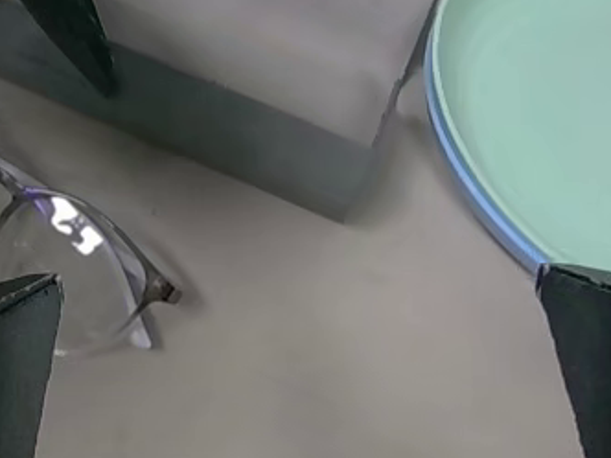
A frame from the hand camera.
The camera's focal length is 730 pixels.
(1) Is it the green plate at pixel (595, 92) or the spot at (242, 256) that's closer to the camera?
[A] the spot at (242, 256)
[B] the green plate at pixel (595, 92)
Solution: A
(2) how far between the case at pixel (247, 46) and the green plate at pixel (595, 92)
[A] 0.136 m
[B] 0.077 m
[C] 0.044 m
Solution: A
(3) What depth does the camera see the case at pixel (247, 46) at?
[A] 0.852 m
[B] 0.251 m
[C] 0.463 m
Solution: B
(4) How far is the spot at (223, 142) to the spot at (446, 140)?
[A] 0.126 m
[B] 0.072 m
[C] 0.387 m
[D] 0.221 m
Solution: B
